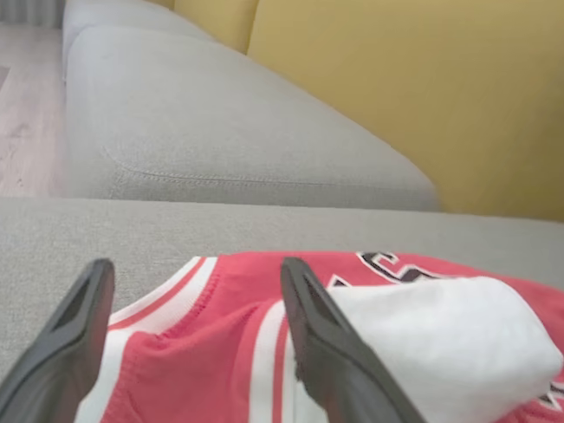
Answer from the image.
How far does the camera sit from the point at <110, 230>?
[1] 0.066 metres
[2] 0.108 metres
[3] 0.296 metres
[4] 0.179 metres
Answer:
3
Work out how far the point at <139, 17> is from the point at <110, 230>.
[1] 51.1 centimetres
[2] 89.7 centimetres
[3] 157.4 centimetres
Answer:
3
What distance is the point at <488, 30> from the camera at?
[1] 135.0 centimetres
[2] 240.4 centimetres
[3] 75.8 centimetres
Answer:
3
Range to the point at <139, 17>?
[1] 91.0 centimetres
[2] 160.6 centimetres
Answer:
2
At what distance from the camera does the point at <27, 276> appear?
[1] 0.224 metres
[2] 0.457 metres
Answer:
1
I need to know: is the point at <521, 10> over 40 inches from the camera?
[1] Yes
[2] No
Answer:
2
